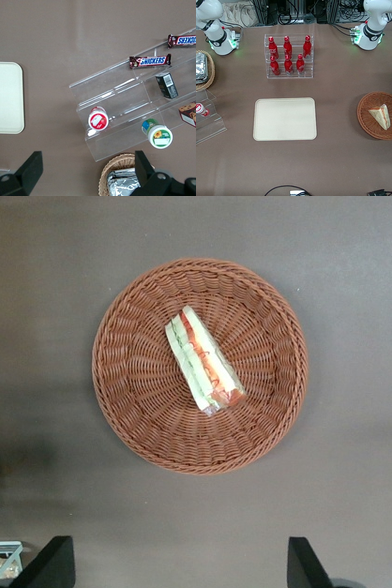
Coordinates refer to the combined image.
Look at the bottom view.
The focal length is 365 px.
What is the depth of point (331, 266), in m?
0.493
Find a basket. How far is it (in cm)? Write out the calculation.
Location: (132, 412)
Edges: (199, 259), (199, 474)
Size in the image = 474 - 259 = 215 px
Actual size ≈ 29.0 cm
Distance from the camera = focal length × actual size / size in the image = 365 × 29.0 / 215 = 49.2 cm
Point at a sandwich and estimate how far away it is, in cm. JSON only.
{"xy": [203, 363], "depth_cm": 44.3}
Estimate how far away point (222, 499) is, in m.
0.602
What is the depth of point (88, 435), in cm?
57.9
